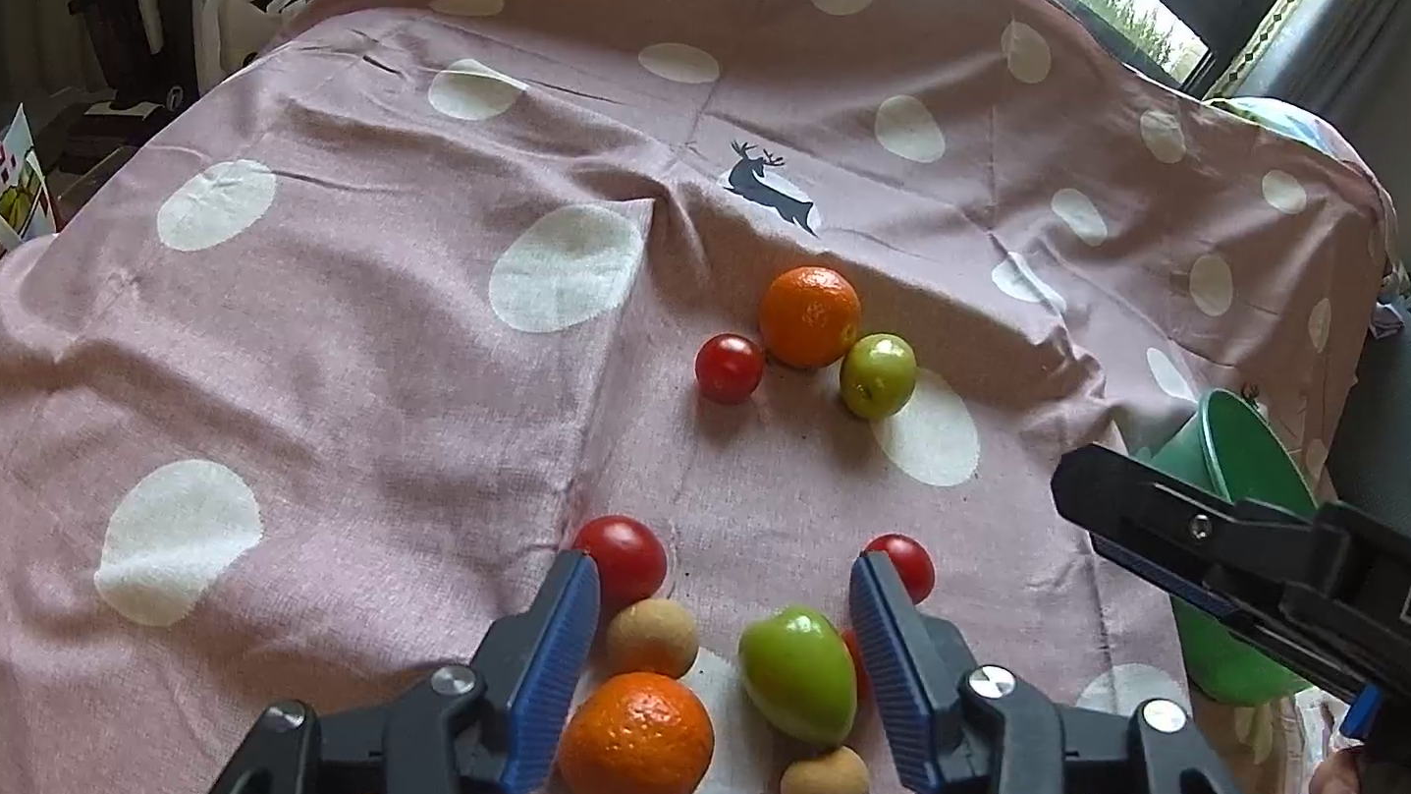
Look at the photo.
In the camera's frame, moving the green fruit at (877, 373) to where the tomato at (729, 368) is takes 6 centimetres left, 0 centimetres up and 2 centimetres back.
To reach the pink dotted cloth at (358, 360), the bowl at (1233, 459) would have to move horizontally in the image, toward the left.
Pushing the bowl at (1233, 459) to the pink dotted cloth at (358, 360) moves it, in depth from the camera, closer
